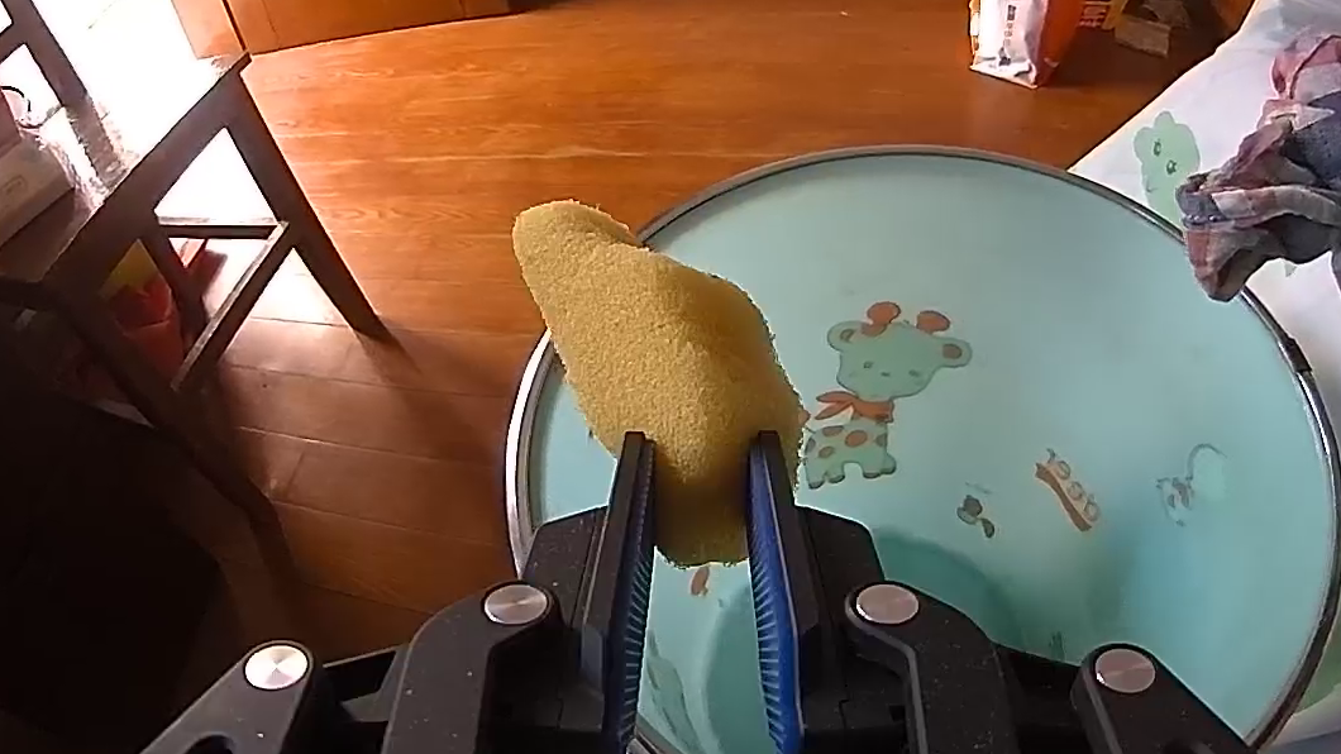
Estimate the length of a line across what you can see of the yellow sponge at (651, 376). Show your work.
True size: about 3.6 cm
Edge pixels: (582, 409), (764, 323)
Apparent size = sqrt((764 - 582)^2 + (409 - 323)^2) = 201 px
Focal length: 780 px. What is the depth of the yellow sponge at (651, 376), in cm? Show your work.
Depth = focal length * true size / apparent size = 780 * 3.6 / 201 = 14.0 cm
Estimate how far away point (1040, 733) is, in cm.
6.1
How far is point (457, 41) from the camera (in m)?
1.67
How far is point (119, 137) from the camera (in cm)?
70.4
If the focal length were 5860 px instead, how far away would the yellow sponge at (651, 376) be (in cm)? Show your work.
Depth = focal length * true size / apparent size = 5860 * 3.6 / 201 = 105.0 cm
